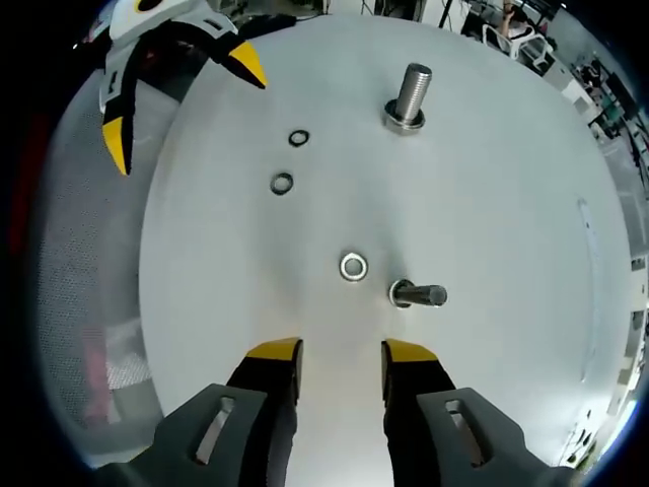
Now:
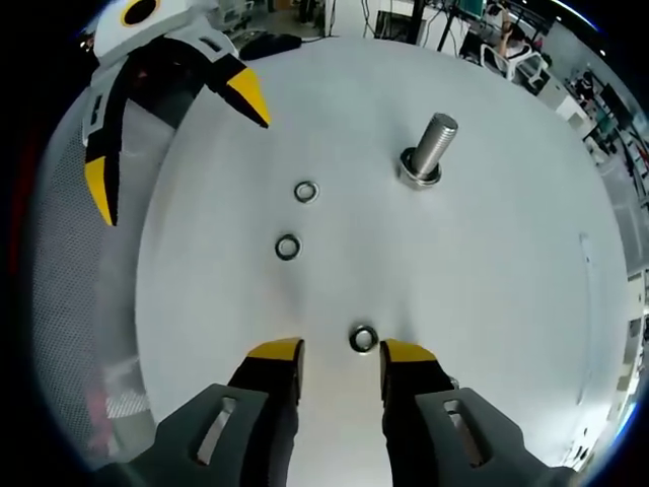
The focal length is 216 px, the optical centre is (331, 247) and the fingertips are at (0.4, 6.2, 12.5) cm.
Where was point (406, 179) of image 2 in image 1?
[391, 125]
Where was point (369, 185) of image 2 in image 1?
[357, 131]
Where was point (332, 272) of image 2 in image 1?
[322, 204]
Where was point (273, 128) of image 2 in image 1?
[269, 90]
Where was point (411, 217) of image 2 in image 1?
[396, 157]
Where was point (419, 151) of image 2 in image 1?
[400, 99]
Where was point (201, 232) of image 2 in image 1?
[204, 181]
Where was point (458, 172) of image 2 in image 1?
[443, 121]
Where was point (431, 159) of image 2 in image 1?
[413, 105]
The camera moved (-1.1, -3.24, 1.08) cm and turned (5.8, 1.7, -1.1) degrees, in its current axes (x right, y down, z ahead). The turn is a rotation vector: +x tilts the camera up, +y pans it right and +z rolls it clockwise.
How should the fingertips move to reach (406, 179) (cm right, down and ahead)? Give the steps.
Match in image 1: (391, 125)
Lens distortion: too large to triangulate
Depth: about 15.6 cm
Right of the camera: about 5.9 cm
Down from the camera: about -5.4 cm
From the fingertips = (right, down, depth) - fingertips = (5.9, -5.4, 15.6) - (0.4, 6.2, 12.5) = (5.5, -11.6, 3.1) cm
Between the fingers? no
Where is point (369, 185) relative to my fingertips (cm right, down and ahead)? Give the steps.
Match in image 1: (357, 131)
Lens distortion: too large to triangulate
Depth: about 16.3 cm
Right of the camera: about 3.0 cm
Down from the camera: about -4.9 cm
From the fingertips = (right, down, depth) - fingertips = (3.0, -4.9, 16.3) - (0.4, 6.2, 12.5) = (2.6, -11.1, 3.8) cm
Between the fingers? no
